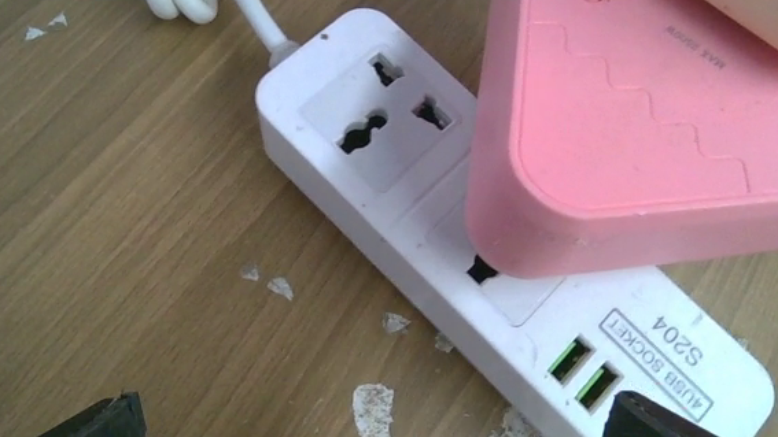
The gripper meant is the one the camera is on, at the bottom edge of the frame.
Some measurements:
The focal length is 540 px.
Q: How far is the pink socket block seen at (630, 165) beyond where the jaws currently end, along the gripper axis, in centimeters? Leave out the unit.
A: 3.1
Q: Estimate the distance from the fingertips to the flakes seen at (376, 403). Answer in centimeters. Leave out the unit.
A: 7.7
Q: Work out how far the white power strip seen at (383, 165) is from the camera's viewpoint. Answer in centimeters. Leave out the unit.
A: 15.6
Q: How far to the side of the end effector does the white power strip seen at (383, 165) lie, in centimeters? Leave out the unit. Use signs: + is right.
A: 0.4
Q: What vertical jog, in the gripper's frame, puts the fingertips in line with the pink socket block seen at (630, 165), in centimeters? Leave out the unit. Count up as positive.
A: 3.9
